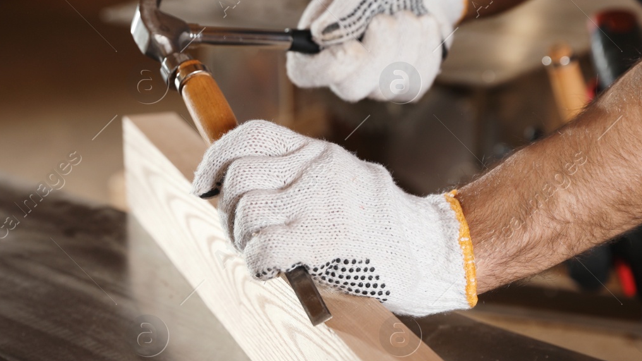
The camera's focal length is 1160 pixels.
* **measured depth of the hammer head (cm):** 81.4
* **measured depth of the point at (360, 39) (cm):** 91.6
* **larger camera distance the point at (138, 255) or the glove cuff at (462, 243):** point at (138, 255)
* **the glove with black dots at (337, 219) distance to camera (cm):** 68.3
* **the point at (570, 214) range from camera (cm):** 73.4
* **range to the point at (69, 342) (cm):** 79.1
